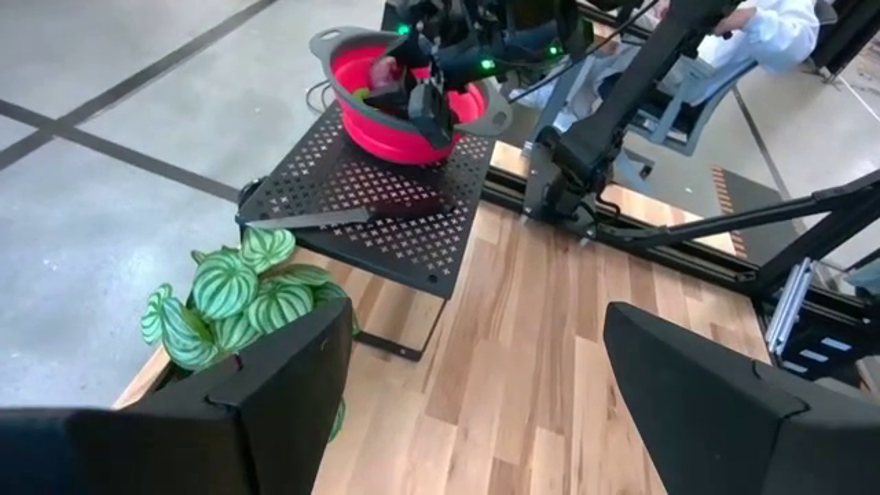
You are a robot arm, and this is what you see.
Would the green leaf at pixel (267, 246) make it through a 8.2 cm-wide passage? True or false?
true

